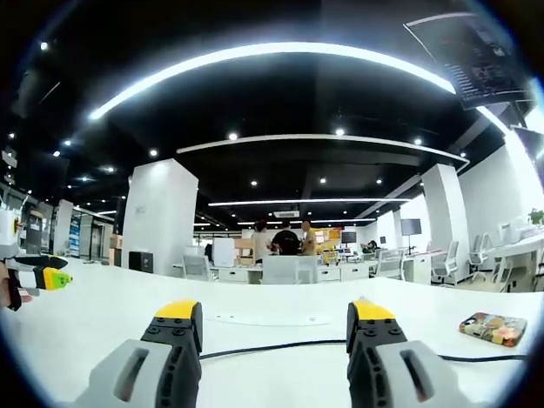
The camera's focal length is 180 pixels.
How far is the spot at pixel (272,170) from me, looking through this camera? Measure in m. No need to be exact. 4.33 meters.
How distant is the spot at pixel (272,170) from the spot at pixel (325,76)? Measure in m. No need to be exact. 2.71 meters.
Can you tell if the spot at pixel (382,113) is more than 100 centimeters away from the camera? Yes.
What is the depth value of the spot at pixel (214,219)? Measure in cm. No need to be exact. 535 centimeters.
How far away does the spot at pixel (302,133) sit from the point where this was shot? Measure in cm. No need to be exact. 305 centimeters.
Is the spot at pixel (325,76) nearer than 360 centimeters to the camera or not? Yes.
